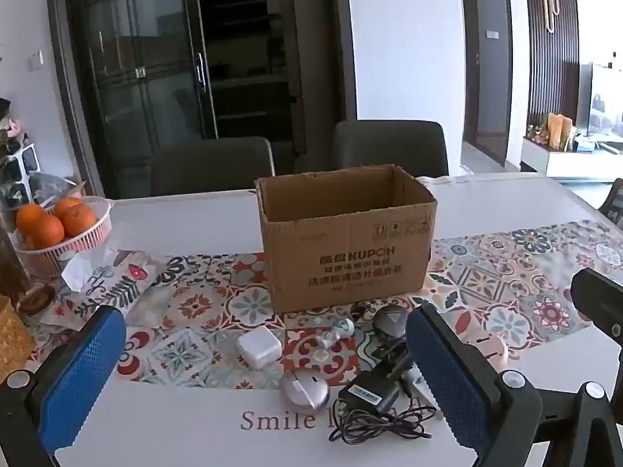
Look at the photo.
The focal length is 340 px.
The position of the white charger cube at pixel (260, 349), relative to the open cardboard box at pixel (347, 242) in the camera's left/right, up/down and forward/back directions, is 0.11 m left, 0.13 m down and 0.03 m back.
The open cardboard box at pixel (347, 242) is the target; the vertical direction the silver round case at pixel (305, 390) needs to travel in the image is up.
